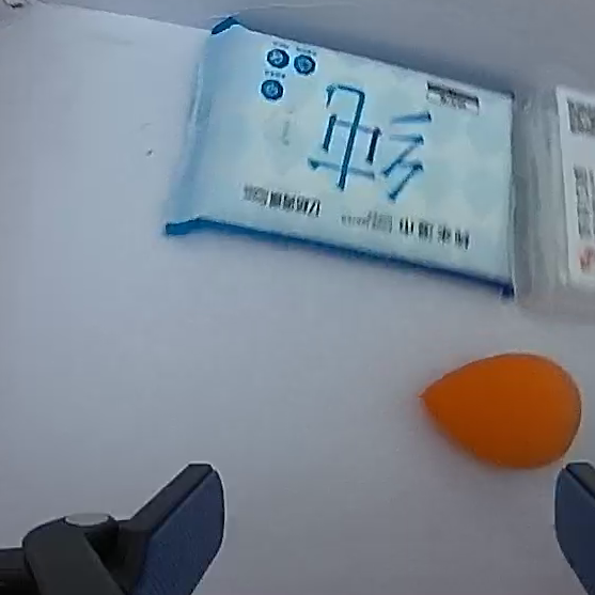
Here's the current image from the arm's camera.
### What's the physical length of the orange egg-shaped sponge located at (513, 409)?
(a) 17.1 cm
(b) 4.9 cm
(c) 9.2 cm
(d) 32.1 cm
b

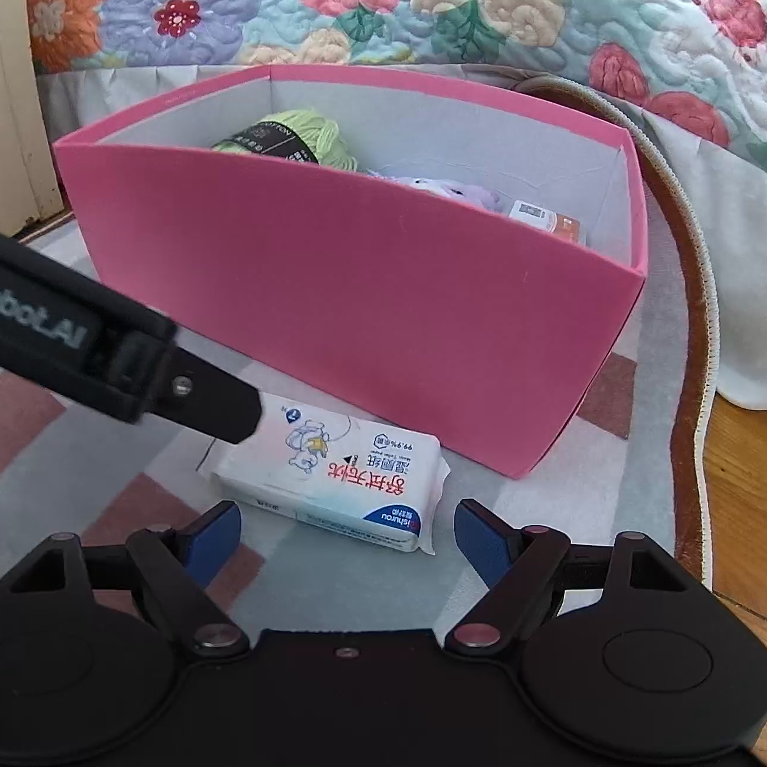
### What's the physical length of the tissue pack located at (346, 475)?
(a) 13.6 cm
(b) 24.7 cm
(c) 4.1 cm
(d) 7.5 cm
d

